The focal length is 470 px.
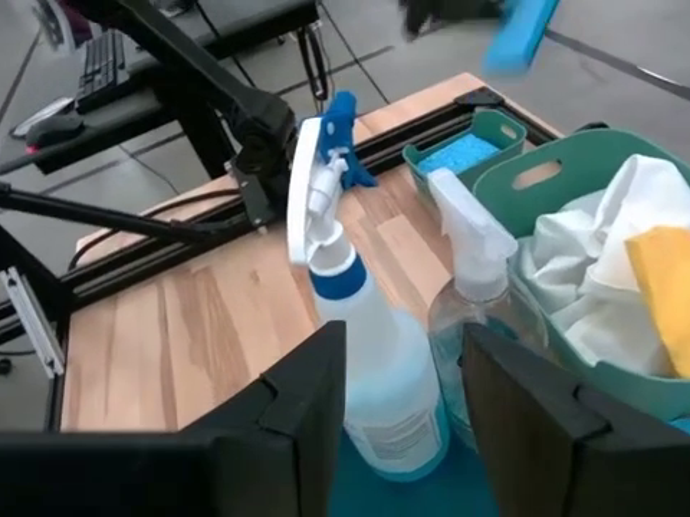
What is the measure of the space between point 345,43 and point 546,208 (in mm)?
3066

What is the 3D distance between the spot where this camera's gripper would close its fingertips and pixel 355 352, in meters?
0.194

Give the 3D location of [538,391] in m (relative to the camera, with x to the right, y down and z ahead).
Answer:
(0.029, 0.020, 0.069)

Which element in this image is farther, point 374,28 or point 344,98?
point 374,28

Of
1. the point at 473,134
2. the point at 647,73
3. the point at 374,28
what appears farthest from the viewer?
the point at 374,28

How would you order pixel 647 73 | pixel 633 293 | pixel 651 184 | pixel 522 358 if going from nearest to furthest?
pixel 522 358 → pixel 633 293 → pixel 651 184 → pixel 647 73

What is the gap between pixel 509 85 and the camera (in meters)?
2.377

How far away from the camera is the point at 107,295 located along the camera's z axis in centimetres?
70.2

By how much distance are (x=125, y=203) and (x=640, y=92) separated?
258.2cm

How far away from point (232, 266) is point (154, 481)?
659 millimetres

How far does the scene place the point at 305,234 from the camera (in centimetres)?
22.9

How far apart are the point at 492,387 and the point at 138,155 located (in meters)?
3.071

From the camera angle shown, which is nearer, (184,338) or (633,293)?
(633,293)

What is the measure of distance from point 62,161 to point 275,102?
2.028 ft

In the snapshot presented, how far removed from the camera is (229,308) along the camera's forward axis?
62.0 cm

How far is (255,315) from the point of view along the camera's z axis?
0.600 meters

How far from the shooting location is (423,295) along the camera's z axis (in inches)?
21.70

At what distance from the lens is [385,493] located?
0.411m

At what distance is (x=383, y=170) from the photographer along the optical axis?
2.404ft

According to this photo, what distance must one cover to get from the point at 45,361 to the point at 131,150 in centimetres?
259.0

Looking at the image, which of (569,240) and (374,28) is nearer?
(569,240)

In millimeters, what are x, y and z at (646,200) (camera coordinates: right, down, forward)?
(281, -54, 422)

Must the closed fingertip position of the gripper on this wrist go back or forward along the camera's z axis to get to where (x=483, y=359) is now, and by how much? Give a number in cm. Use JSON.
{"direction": "back", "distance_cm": 2.3}

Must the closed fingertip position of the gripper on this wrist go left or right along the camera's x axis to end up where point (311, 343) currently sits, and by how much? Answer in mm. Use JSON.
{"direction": "left", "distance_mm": 21}

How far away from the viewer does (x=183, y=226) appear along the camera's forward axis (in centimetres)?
68.2

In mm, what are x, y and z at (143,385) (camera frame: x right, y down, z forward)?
(-243, 154, 569)

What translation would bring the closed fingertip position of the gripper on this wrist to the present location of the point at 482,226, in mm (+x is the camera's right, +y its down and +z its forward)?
(61, -37, 145)
